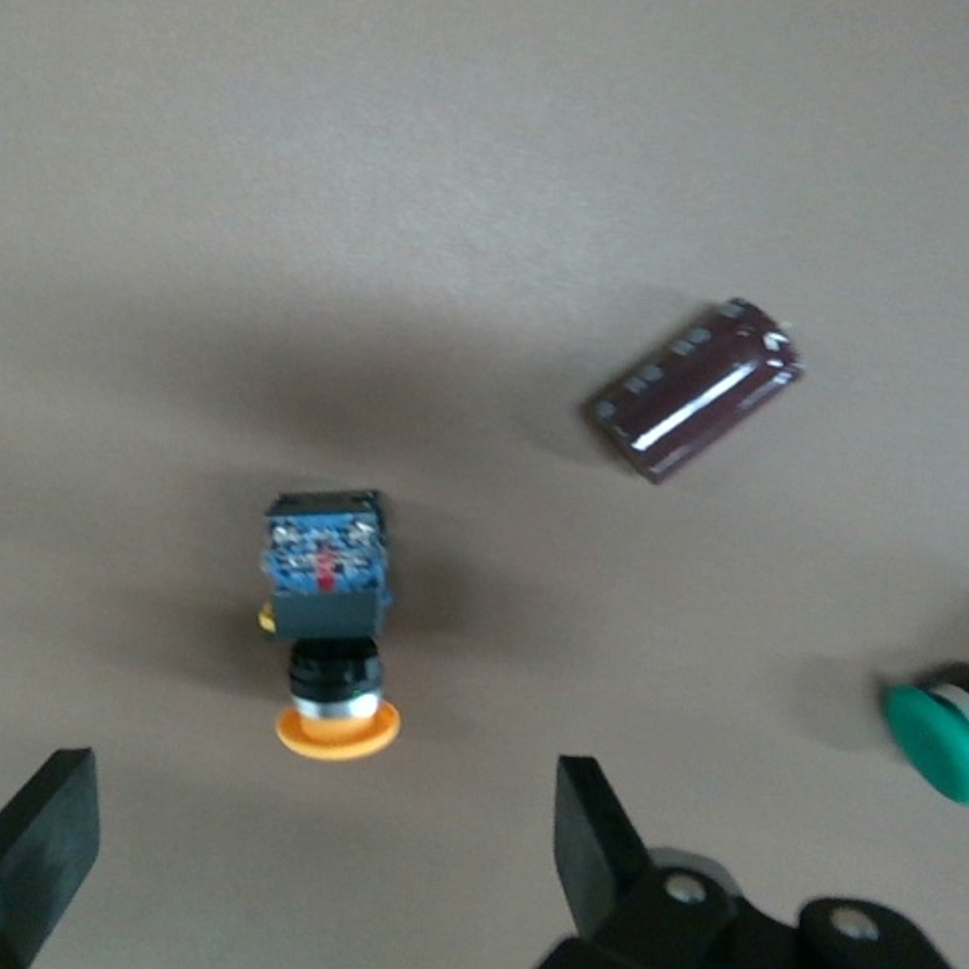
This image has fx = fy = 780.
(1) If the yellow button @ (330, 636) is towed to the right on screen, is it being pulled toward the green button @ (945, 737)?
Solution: Yes
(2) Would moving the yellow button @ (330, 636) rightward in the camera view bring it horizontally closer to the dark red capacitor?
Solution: Yes
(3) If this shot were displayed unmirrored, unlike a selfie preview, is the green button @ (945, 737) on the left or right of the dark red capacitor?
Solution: Right
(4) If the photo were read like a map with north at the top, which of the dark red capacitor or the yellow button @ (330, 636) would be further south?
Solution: The yellow button
